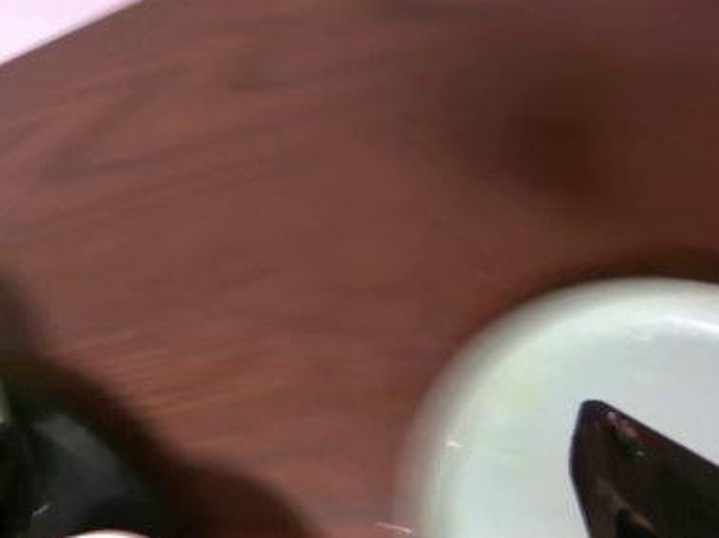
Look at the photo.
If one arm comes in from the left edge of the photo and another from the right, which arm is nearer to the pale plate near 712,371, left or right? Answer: right
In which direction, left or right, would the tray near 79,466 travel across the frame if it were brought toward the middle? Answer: right
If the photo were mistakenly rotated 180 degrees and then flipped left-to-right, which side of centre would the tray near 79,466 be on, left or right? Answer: left
